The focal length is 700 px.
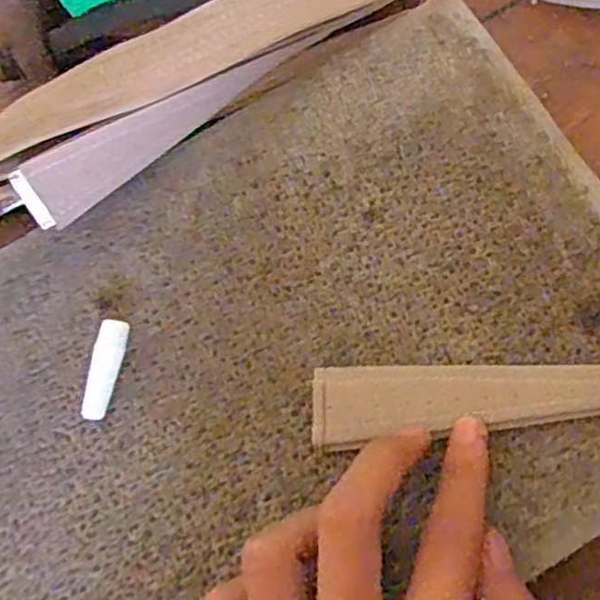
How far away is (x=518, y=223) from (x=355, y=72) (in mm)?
100

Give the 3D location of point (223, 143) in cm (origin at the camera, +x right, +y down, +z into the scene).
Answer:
(-3.2, -6.8, 30.4)

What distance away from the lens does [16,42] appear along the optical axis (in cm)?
34.3

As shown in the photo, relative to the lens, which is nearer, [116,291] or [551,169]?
[551,169]

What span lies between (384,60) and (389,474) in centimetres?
17.7

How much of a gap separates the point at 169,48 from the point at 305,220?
0.096 meters

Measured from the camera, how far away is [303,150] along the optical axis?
11.76 inches

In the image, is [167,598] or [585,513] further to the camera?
[167,598]

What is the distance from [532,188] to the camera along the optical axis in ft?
0.895

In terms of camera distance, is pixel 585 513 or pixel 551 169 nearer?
pixel 585 513

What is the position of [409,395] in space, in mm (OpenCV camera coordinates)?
(40, 34, 255)

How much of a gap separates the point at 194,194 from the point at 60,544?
0.139 metres

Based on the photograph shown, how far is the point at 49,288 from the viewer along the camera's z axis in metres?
0.306

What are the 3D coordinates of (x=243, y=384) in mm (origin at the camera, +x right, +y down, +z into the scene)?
(-21, 31, 280)

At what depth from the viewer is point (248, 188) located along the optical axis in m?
0.299

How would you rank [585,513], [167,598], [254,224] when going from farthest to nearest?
[254,224], [167,598], [585,513]

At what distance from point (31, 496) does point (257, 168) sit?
0.492 feet

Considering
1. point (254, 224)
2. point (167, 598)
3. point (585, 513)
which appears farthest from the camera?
point (254, 224)

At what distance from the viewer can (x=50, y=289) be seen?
12.04 inches

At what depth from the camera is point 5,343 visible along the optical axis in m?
0.303

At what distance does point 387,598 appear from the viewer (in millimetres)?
218

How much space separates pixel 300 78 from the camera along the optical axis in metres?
0.305

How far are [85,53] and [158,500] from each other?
0.198m
